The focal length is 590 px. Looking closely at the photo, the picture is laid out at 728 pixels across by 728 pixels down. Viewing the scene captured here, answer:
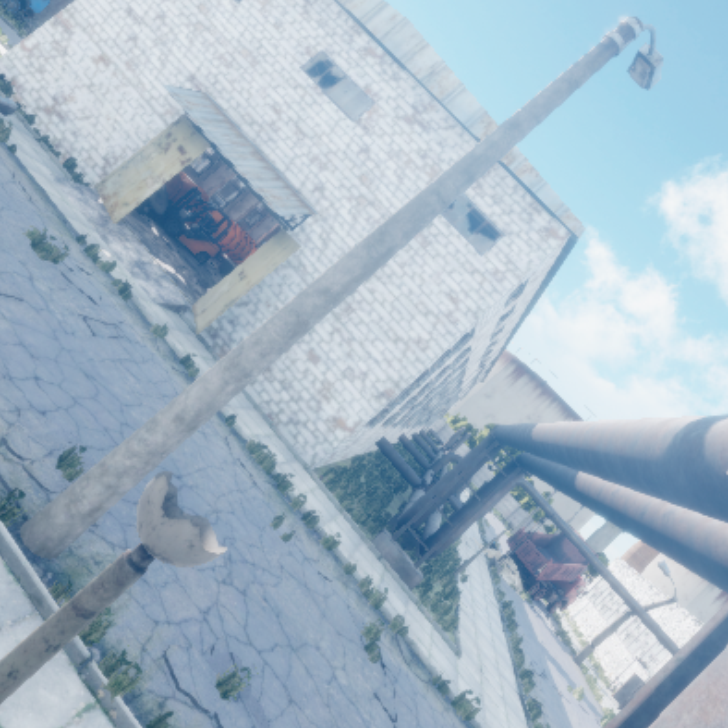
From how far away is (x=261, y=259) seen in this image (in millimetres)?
18558

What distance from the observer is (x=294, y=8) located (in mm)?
20359

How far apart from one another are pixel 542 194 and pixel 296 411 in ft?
34.0

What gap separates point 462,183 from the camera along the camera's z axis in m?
6.54

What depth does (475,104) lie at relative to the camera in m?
18.7

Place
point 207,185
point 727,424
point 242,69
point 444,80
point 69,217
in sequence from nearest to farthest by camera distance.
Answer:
1. point 727,424
2. point 69,217
3. point 444,80
4. point 242,69
5. point 207,185

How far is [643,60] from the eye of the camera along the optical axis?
8.10 metres

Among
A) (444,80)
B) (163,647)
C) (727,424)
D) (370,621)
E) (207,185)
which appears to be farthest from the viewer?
(207,185)

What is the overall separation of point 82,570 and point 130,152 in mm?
17289

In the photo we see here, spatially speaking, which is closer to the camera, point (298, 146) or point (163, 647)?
point (163, 647)

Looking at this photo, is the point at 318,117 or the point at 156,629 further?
the point at 318,117

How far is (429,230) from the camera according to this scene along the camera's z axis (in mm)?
18809

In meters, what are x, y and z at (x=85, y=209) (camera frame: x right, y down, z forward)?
(-8.51, -4.91, 18.94)

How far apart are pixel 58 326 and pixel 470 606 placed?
18528 millimetres

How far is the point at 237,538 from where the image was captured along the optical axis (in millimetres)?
10988

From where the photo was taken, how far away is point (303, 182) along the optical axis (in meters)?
19.6

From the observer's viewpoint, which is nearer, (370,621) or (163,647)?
(163,647)

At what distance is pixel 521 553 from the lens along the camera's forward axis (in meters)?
42.3

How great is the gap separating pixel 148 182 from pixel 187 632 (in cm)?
1537

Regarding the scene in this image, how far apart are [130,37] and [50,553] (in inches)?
808

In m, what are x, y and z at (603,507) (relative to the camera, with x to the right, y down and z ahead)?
(3.14, 1.82, 7.62)

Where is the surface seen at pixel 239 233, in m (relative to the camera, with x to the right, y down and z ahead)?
(-7.10, -7.79, 34.80)

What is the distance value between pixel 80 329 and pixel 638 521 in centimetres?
1043
